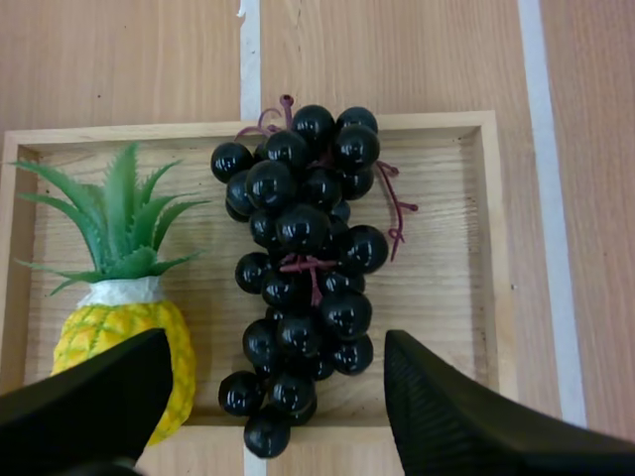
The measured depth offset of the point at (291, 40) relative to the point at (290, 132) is six centimetres.
